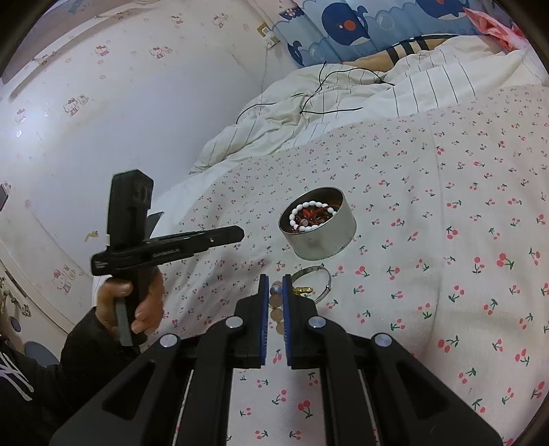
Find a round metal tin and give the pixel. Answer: 322,241
